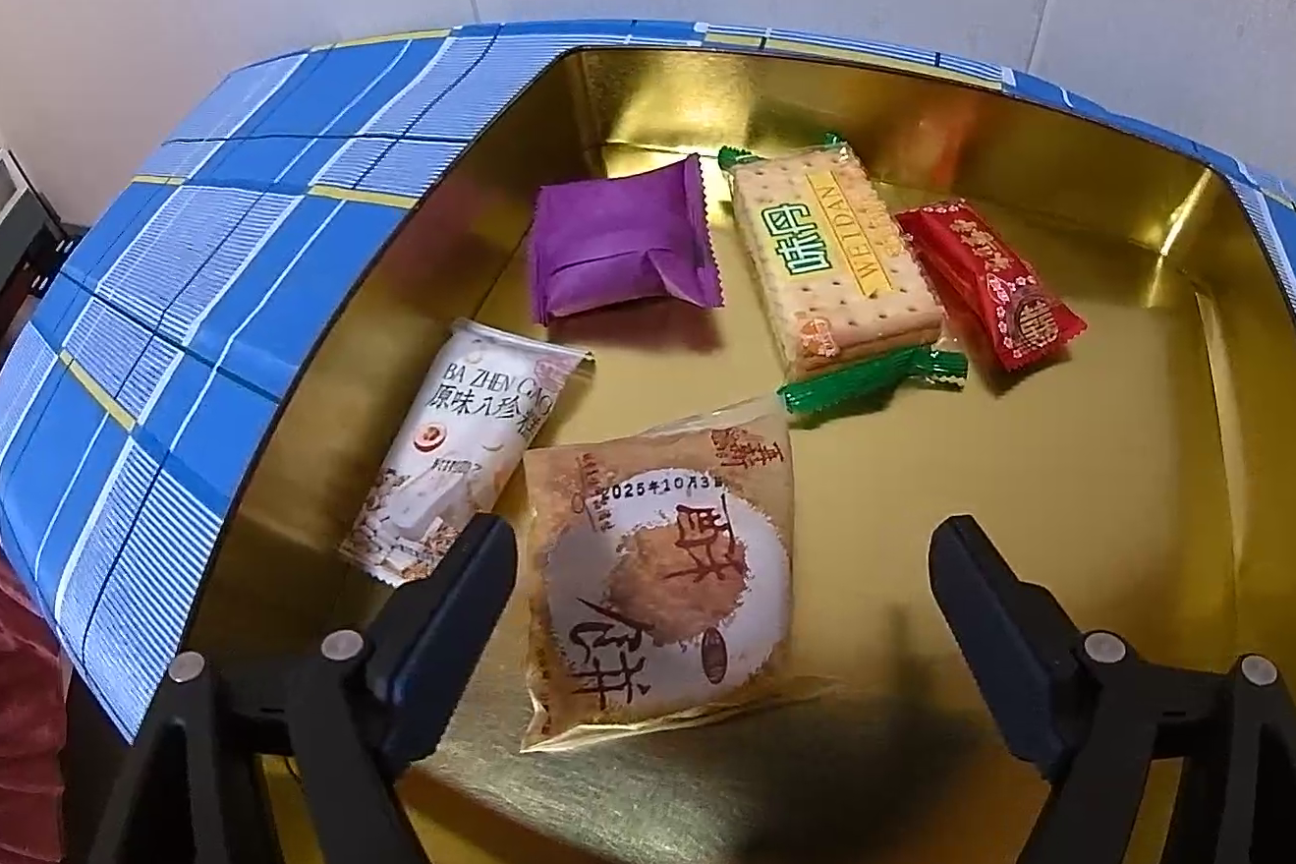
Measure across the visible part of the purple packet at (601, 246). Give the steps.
Real span ≈ 6.0 cm
Edges: (529, 257), (707, 230)
Apparent span = √((707 - 529)² + (257 - 230)²) = 180 px
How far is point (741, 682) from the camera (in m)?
0.109
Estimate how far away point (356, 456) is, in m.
0.150
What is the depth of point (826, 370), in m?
0.173
